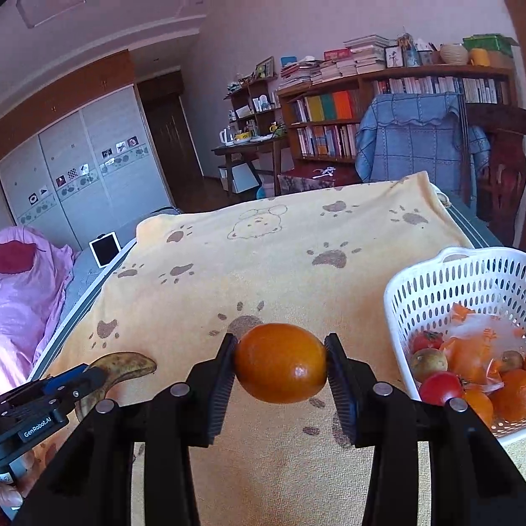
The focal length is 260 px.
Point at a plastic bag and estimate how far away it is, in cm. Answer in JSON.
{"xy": [476, 339], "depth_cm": 14.4}
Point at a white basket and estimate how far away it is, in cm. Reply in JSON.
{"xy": [491, 280], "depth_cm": 19.1}
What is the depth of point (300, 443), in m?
0.17
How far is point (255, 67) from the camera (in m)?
1.98
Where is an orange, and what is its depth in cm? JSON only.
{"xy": [280, 360], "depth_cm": 9.7}
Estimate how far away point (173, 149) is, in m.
4.63
